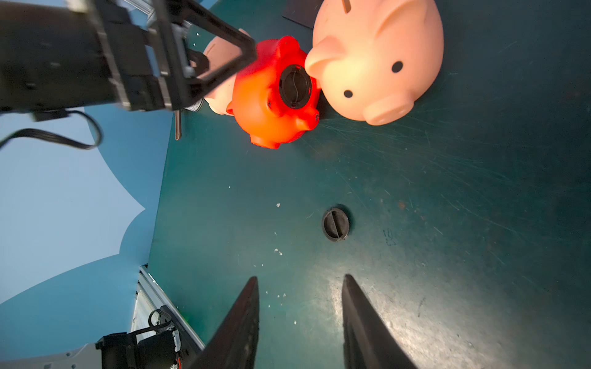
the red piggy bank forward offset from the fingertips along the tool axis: 172 mm
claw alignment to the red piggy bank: left 22 mm, up 60 mm
